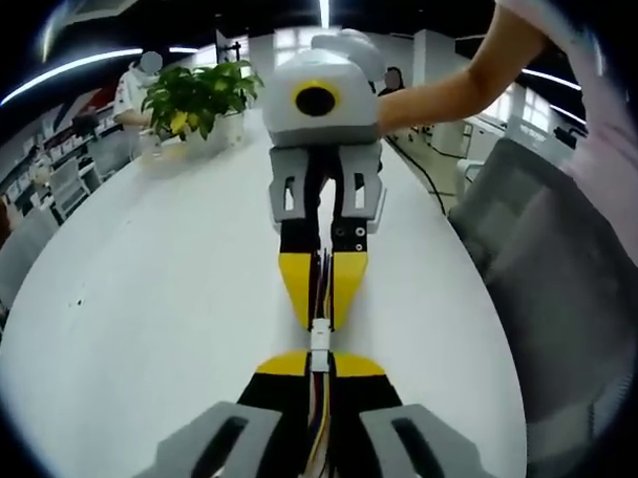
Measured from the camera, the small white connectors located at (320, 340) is 120 mm away.
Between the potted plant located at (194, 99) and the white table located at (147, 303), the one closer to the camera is the white table.
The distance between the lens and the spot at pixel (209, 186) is 427 mm.
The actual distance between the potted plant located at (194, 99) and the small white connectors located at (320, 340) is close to 657 mm.
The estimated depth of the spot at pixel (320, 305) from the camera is 139 mm.
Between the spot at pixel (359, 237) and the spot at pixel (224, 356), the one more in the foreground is the spot at pixel (359, 237).
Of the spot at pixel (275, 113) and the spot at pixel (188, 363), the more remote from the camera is the spot at pixel (188, 363).
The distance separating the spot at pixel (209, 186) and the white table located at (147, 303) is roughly 296 mm.
